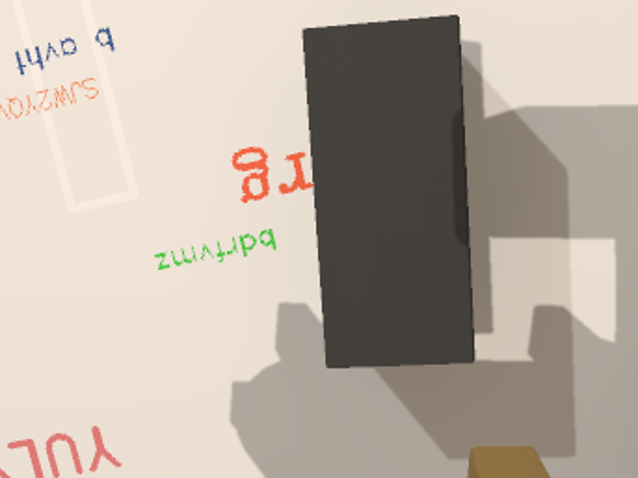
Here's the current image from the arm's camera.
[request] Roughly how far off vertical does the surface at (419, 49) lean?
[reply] Approximately 90 deg.
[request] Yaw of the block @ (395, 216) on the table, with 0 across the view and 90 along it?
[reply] Approximately 86 deg.
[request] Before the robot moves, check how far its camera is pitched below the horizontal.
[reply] Approximately 81 deg.
